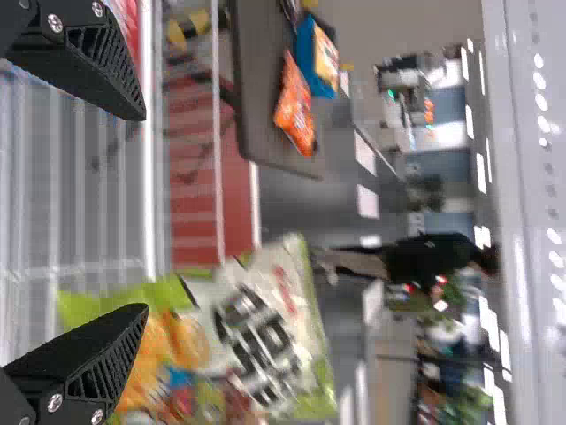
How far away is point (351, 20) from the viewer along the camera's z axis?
5.447ft

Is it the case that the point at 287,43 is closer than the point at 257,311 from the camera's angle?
No

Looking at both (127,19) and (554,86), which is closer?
(554,86)

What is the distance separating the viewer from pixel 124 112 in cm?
14.0

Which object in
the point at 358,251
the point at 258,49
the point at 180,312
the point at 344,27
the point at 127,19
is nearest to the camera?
the point at 180,312

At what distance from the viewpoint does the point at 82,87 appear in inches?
4.76

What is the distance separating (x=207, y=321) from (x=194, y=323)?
12 mm

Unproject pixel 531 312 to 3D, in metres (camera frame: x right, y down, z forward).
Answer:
(0.169, 0.070, 0.239)

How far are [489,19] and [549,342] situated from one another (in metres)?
0.235

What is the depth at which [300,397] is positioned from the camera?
305 mm

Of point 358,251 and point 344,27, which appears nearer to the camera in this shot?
point 344,27

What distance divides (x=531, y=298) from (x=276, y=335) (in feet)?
0.638

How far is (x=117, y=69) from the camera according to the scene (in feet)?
0.405

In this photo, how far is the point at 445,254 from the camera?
9.321ft

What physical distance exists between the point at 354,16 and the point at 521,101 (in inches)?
64.15

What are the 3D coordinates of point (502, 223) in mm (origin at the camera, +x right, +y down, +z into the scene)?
(154, 9, 247)

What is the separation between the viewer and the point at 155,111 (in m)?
0.412

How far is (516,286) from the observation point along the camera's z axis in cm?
24.2

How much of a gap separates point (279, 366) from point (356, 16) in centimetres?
173.4

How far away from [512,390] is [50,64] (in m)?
0.320

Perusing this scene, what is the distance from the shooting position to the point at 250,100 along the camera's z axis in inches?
38.97

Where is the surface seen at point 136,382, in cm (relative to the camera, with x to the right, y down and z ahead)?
(-12.2, 14.0, 28.1)

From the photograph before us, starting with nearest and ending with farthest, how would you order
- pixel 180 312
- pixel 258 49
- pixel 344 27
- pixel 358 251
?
pixel 180 312
pixel 258 49
pixel 344 27
pixel 358 251
